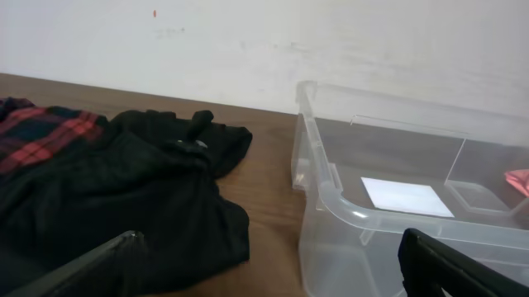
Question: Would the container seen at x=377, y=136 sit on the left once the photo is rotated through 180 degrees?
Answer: yes

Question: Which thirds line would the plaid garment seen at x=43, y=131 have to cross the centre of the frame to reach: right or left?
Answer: right

